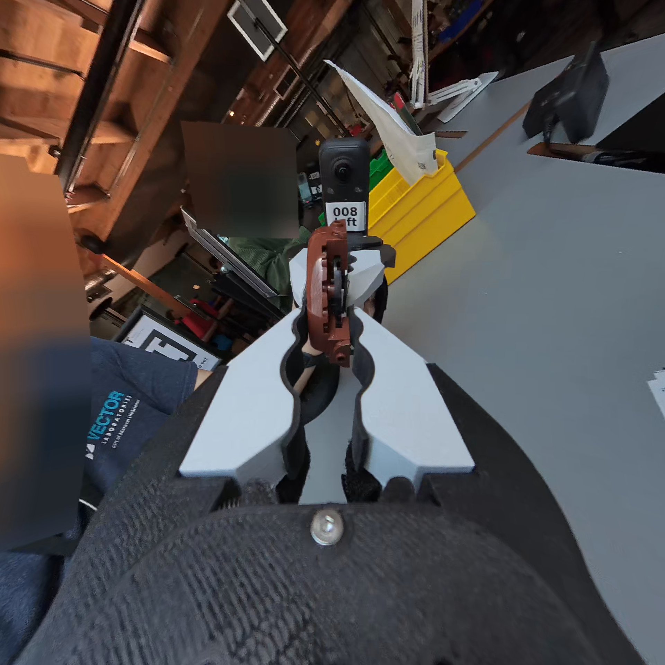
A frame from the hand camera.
Q1. Who's farther from the camera here, the yellow bin at (420,205) or point (657,568)?
A1. the yellow bin at (420,205)

Q2. Who's farther from the camera here, point (103,162) or point (152,16)?
A2. point (103,162)

Q3. Who's farther from the camera here, point (652,425) or point (250,61)?
A3. point (250,61)

Q4. Who's farther from the camera here, point (0,137) or point (535,382)?
A4. point (0,137)

Q5. Straight-line distance, the yellow bin at (420,205) to point (103,162) (m)?
A5. around 6.22 m

